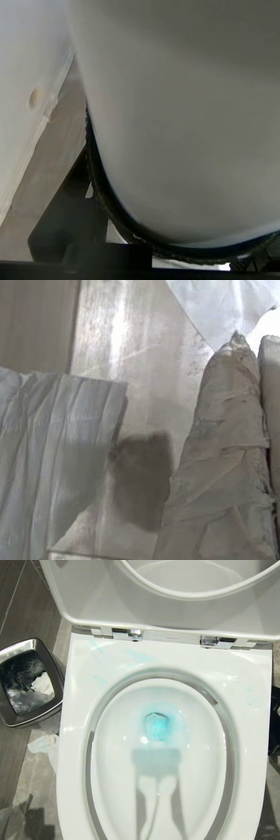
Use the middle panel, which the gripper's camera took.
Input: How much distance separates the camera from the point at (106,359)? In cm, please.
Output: Roughly 64cm.
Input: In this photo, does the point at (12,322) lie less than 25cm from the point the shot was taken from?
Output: No.
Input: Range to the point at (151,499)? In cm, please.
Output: Roughly 63cm.
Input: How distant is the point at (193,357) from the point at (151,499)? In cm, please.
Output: Roughly 17cm.
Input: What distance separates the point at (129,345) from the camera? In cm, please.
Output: Roughly 64cm.
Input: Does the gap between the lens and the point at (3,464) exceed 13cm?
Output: Yes.
